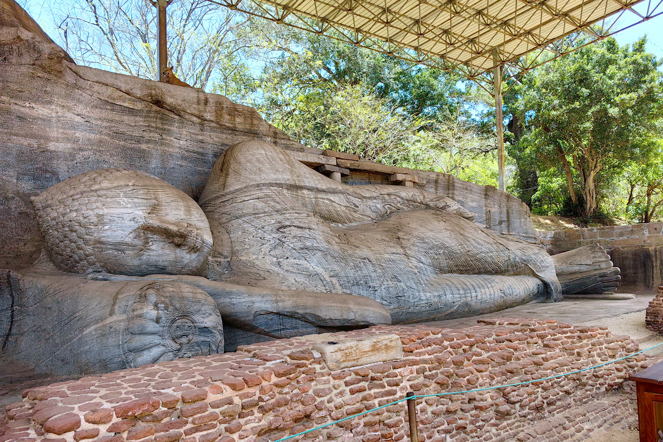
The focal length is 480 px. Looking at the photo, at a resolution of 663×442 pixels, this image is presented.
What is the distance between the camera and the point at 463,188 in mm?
8406

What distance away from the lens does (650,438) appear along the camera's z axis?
3.19 m

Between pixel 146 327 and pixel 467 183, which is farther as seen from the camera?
pixel 467 183

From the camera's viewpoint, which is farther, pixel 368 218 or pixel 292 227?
pixel 368 218

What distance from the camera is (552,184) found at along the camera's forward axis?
1675 cm

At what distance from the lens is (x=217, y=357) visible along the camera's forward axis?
2.96 metres

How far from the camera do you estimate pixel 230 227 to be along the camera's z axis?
461 cm

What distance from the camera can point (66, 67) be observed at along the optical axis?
484 cm

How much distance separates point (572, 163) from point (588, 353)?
1294cm

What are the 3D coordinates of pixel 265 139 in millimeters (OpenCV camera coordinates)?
(-849, -1047, 6129)

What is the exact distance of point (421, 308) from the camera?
4898mm

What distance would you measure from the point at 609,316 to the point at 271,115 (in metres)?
12.6

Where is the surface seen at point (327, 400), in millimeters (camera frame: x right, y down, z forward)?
(-21, 1060, 2816)

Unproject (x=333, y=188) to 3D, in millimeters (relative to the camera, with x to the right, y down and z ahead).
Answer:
(20, -385, 5664)

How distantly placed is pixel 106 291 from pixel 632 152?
48.5 ft

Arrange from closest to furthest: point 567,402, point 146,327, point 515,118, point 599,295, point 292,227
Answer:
1. point 146,327
2. point 567,402
3. point 292,227
4. point 599,295
5. point 515,118

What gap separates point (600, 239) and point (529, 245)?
439 cm

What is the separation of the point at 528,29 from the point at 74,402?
44.4ft

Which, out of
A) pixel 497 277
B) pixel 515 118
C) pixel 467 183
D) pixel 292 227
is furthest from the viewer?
pixel 515 118

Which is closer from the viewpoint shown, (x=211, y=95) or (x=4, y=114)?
(x=4, y=114)

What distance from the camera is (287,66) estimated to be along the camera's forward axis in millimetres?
16766

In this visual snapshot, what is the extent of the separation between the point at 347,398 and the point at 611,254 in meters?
7.76

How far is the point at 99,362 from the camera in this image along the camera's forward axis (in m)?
3.02
